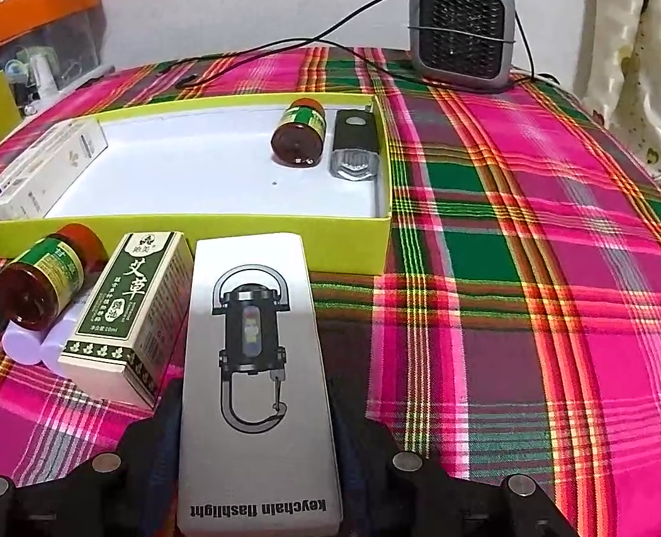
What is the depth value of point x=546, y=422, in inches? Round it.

5

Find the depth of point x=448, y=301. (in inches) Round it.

7

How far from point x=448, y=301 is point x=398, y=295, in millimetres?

24

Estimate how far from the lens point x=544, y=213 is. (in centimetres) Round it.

22

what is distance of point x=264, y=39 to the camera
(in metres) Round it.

0.68

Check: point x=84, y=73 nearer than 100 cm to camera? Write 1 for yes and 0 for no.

1

